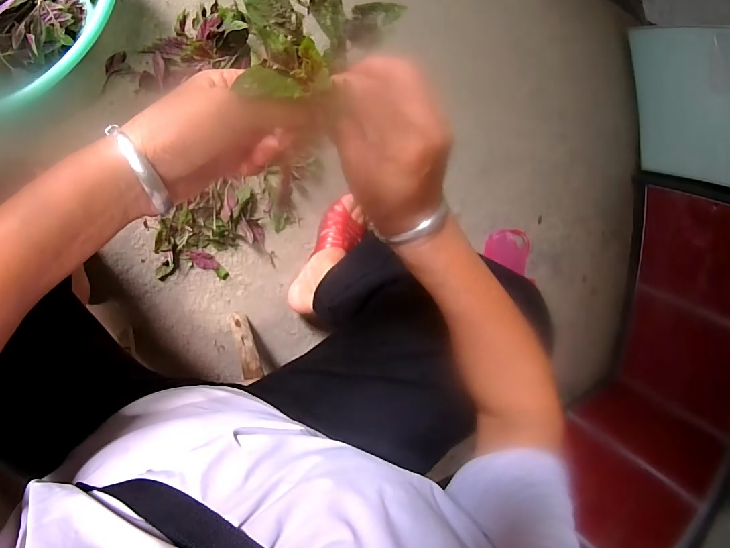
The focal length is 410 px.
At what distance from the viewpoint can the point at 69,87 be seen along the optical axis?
17.83 inches

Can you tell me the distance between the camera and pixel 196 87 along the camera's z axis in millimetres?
187

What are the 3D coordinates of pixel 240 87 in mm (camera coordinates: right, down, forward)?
(-59, -96, 187)

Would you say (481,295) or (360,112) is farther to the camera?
(481,295)

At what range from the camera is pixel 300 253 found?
725mm

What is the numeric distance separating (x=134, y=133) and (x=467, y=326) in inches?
10.03

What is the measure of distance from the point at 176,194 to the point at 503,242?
0.85m

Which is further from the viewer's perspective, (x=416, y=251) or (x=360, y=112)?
(x=416, y=251)

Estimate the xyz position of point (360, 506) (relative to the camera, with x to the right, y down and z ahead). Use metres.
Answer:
(0.002, 0.120, 0.192)

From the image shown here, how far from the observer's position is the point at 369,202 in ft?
0.88

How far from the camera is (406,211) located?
264 millimetres

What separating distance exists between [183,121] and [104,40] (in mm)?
505

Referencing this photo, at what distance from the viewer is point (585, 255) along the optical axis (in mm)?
1210

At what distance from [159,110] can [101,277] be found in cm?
48.8

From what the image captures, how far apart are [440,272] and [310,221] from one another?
1.556 feet

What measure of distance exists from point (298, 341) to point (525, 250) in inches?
23.85

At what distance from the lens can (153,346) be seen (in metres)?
0.62

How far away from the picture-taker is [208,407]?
0.969 ft

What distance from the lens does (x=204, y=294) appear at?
2.114 ft

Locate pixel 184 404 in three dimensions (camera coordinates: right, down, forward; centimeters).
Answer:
(-14.2, 10.5, 29.5)
